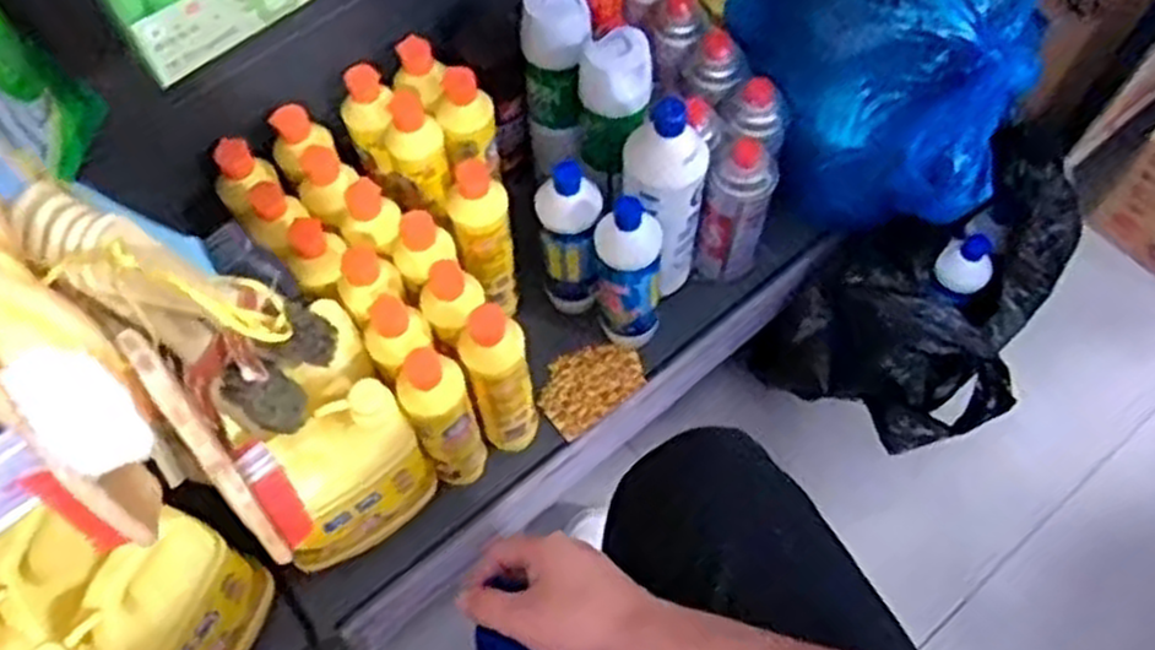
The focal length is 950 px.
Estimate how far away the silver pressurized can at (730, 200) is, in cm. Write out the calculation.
Opposite edges: (754, 137), (711, 280)
Actual size ≈ 14.6 cm
Size in the image = √((754 − 711)² + (280 − 137)²) = 149 px
Depth = focal length × actual size ÷ size in the image = 950 × 14.6 ÷ 149 = 93.1 cm
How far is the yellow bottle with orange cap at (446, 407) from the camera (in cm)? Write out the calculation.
Opposite edges: (418, 348), (461, 485)
Actual size ≈ 12.4 cm
Size in the image = √((461 − 418)² + (485 − 348)²) = 144 px
Depth = focal length × actual size ÷ size in the image = 950 × 12.4 ÷ 144 = 81.8 cm
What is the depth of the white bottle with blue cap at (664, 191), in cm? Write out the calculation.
Opposite edges: (671, 96), (662, 297)
Actual size ≈ 18.8 cm
Size in the image = √((671 − 662)² + (297 − 96)²) = 201 px
Depth = focal length × actual size ÷ size in the image = 950 × 18.8 ÷ 201 = 88.9 cm
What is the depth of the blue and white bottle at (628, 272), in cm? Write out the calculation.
Opposite edges: (630, 196), (623, 345)
Actual size ≈ 14.1 cm
Size in the image = √((630 − 623)² + (345 − 196)²) = 149 px
Depth = focal length × actual size ÷ size in the image = 950 × 14.1 ÷ 149 = 89.9 cm
